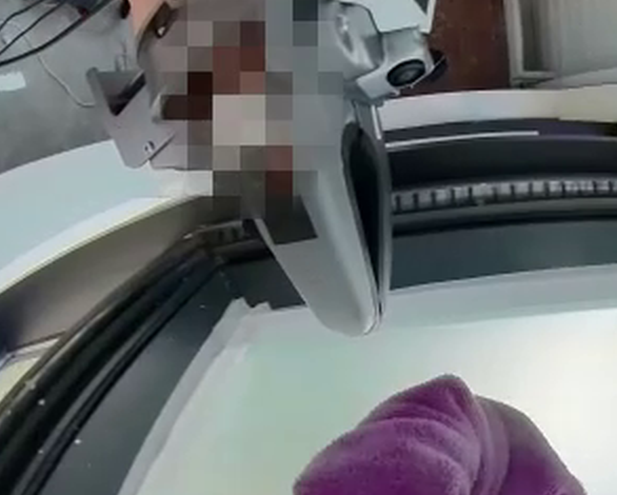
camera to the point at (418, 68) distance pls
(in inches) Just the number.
5.3
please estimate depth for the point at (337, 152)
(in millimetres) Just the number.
117
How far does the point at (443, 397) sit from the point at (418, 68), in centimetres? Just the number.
13.5
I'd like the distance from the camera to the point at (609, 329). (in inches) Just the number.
5.8
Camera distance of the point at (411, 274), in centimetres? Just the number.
26.2
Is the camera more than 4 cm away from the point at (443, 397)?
yes
